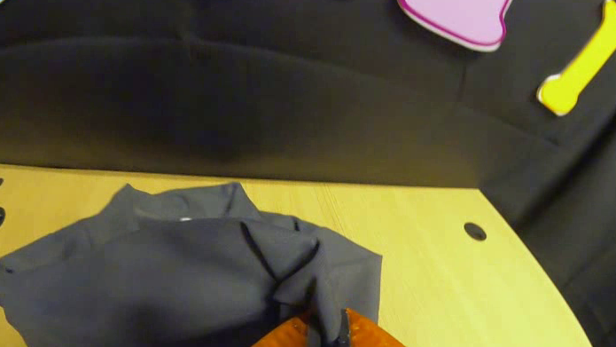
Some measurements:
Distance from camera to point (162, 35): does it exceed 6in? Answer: Yes.
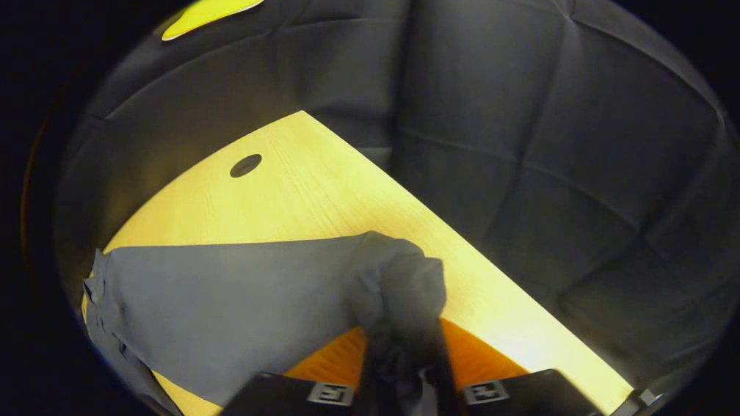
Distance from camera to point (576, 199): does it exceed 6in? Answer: Yes.
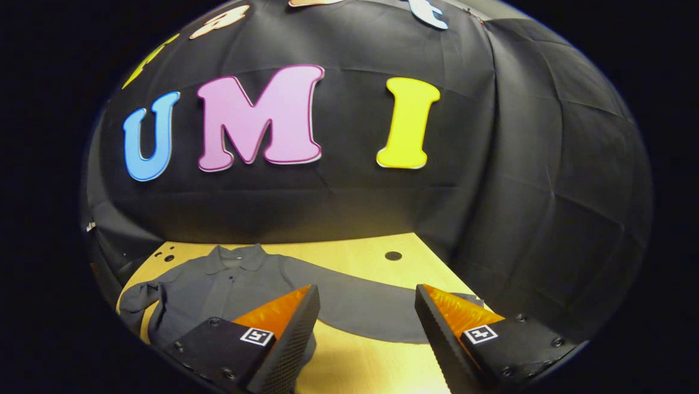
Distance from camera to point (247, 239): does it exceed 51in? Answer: No.
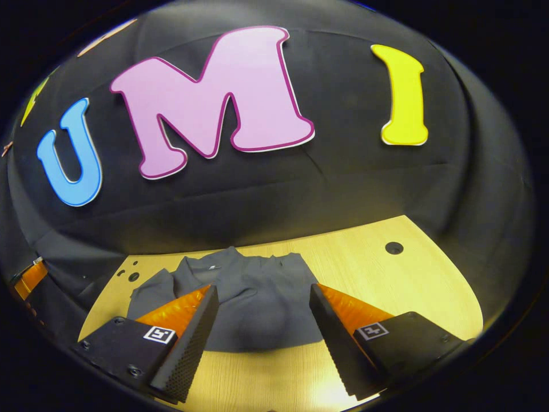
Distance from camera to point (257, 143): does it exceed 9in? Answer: Yes.
